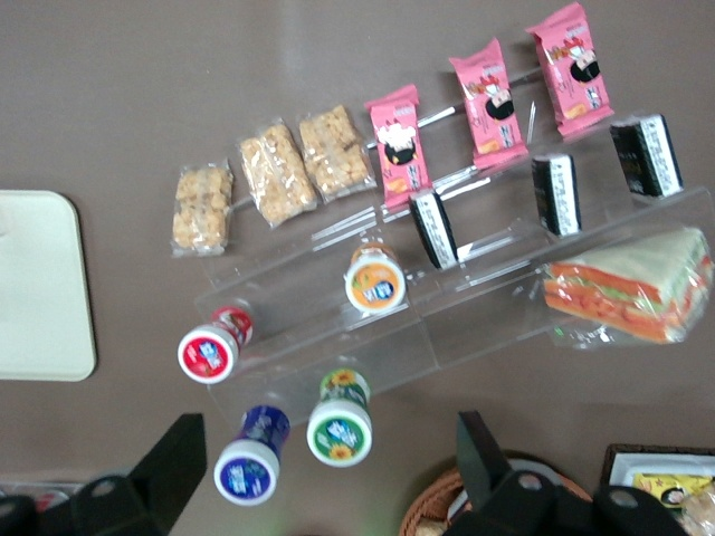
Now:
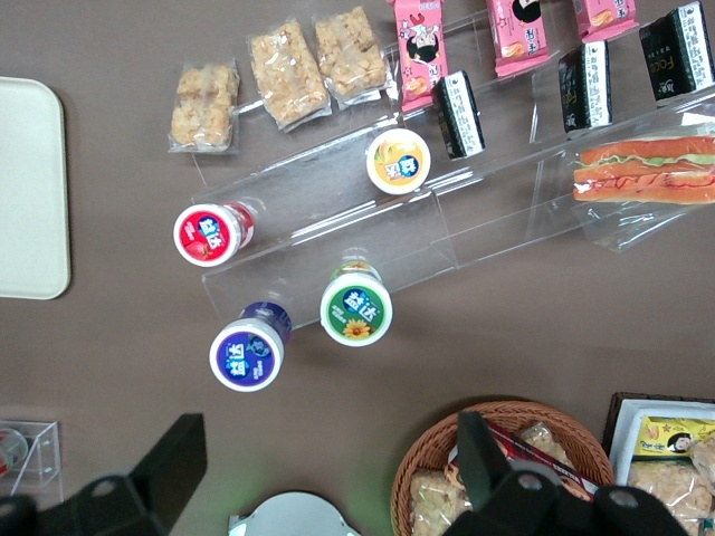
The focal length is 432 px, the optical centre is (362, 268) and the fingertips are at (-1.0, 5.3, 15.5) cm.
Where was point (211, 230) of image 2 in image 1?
[211, 352]
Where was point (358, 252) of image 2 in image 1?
[345, 359]
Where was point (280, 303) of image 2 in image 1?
[278, 403]
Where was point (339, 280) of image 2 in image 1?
[322, 409]
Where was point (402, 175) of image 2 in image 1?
[379, 298]
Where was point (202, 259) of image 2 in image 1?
[205, 376]
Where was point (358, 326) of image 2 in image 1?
[341, 450]
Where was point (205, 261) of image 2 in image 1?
[207, 378]
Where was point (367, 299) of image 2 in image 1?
[347, 427]
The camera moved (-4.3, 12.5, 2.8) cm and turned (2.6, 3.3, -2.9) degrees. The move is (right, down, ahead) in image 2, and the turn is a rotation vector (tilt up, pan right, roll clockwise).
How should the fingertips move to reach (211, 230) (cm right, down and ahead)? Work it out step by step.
In image 1: (211, 352)
Lens distortion: small
Corrected for the turn = (211, 352) rotated by (-2.6, -3.3, 2.9) degrees = (176, 366)
Parallax in y = 366 - 230 = 136 px
Pixels from centre = 366 - 268 = 98 px
Depth = (focal length * move down - pixels from centre * move ahead) / parallax = (432 * 12.5 - 98 * 2.8) / 136 = (5400 - 274.4) / 136 = 5125.6 / 136 = 37.7 cm
Right of the camera = (x - centre x) * depth / focal length = (211 - 362) * 37.7 / 432 = -13.2 cm
Down from the camera = (y - centre y) * depth / focal length = (230 - 268) * 37.7 / 432 = -3.3 cm
From the fingertips = (right, down, depth) - fingertips = (-13.2, -3.3, 37.7) - (-1.0, 5.3, 15.5) = (-12.2, -8.6, 22.2) cm
Between the fingers? no
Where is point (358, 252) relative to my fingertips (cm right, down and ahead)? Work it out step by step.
In image 1: (345, 359)
Lens distortion: small
Corrected for the turn = (345, 359) rotated by (-2.6, -3.3, 2.9) degrees = (315, 378)
Parallax in y = 378 - 252 = 126 px
Pixels from centre = 378 - 268 = 110 px
Depth = (focal length * move down - pixels from centre * move ahead) / parallax = (432 * 12.5 - 110 * 2.8) / 126 = (5400 - 308) / 126 = 5092 / 126 = 40.4 cm
Right of the camera = (x - centre x) * depth / focal length = (358 - 362) * 40.4 / 432 = -0.4 cm
Down from the camera = (y - centre y) * depth / focal length = (252 - 268) * 40.4 / 432 = -1.5 cm
From the fingertips = (right, down, depth) - fingertips = (-0.4, -1.5, 40.4) - (-1.0, 5.3, 15.5) = (0.6, -6.8, 24.9) cm
Between the fingers? no
